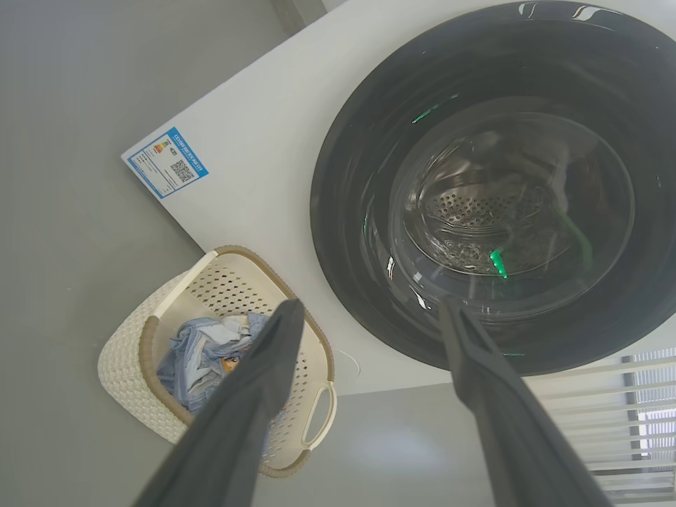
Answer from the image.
Compare the depth of the point at (150, 267) and the point at (535, 186); which is closer to the camera? Reply in plain English. Answer: The nearer one is the point at (535, 186).
Which is the closer of the two, the point at (73, 139) or the point at (258, 70)? Reply in plain English. Answer: The point at (258, 70) sits closer.
Let me know the depth of the point at (609, 291). Give it in centimeters. Reply in plain English. Answer: Close to 41.8 cm.
Quick one: depth of the point at (551, 282) in centimeters? Reply in plain English. Answer: Depth: 46.9 cm.
How far is the point at (398, 177) from where the picture was taken in centimeters? Reply in plain English. Answer: Estimated at 40.9 cm.
